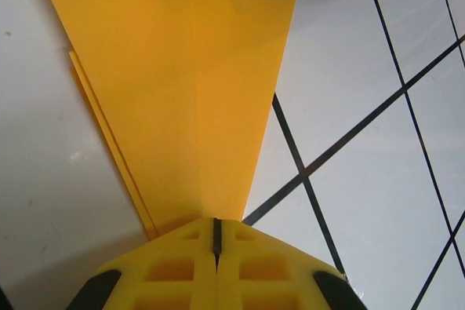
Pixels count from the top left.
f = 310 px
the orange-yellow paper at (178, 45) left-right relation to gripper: left
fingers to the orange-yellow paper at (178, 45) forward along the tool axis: 0.029 m
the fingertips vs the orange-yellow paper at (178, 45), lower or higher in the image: lower
